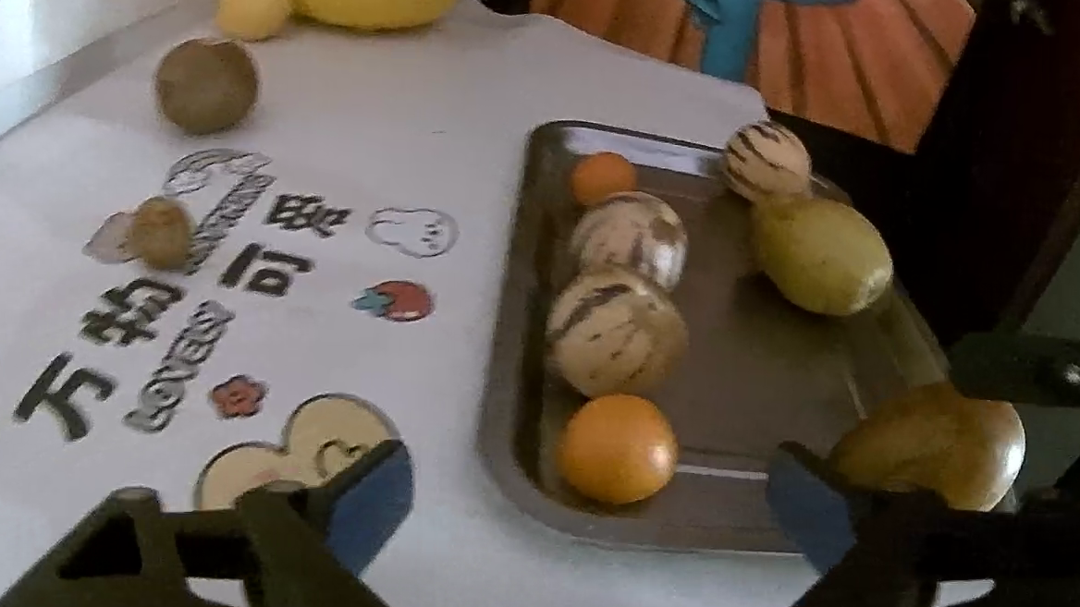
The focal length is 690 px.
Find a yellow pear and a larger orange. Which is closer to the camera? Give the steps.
Yellow pear: at (822, 256), depth ≈ 29.8 cm
Larger orange: at (619, 447), depth ≈ 19.6 cm
Compare the depths: 19.6 < 29.8
Closer to the camera: larger orange
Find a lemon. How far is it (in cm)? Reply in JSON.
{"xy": [253, 4], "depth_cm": 43.2}
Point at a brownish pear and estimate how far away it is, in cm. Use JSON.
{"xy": [936, 445], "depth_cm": 19.7}
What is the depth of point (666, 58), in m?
0.890
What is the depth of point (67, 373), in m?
0.182
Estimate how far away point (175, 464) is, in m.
0.173
